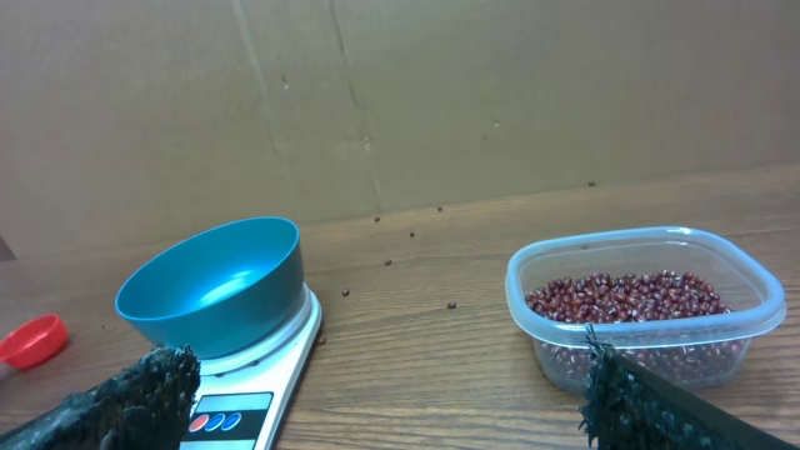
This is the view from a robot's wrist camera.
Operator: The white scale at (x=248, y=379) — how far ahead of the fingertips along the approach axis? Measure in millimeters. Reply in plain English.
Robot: Looking down the gripper's axis, the fingertips are behind the white scale at (x=248, y=379) by 183 mm.
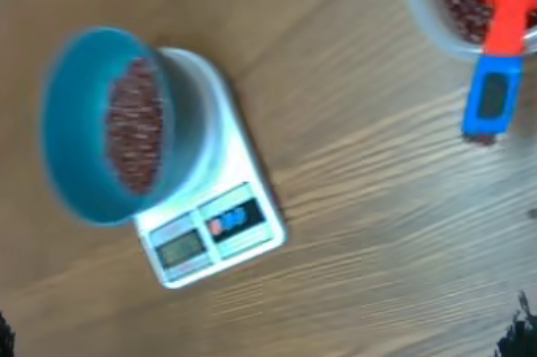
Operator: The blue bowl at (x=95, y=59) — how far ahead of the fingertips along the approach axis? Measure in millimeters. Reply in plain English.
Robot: Looking down the gripper's axis, the fingertips are behind the blue bowl at (x=95, y=59) by 392 mm.
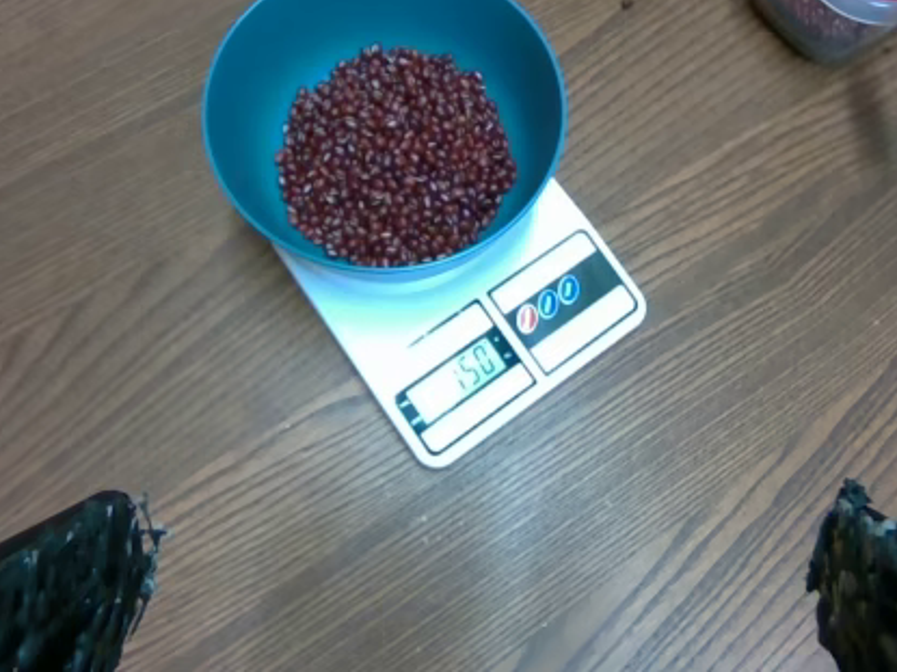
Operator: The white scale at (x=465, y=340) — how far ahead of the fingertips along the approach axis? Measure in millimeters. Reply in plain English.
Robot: Looking down the gripper's axis, the fingertips are behind the white scale at (x=465, y=340) by 254 mm.
